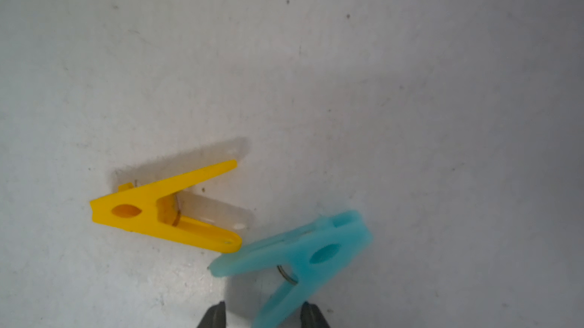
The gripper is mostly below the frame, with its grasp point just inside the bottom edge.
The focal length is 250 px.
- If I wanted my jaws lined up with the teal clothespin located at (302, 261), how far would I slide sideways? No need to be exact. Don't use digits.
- Thirteen millimetres right.
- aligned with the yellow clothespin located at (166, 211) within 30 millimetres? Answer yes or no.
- No.
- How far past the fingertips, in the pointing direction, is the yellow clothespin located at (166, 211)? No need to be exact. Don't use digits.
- Thirteen millimetres.
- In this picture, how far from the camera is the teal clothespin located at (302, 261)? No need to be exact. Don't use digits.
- Ninety millimetres.
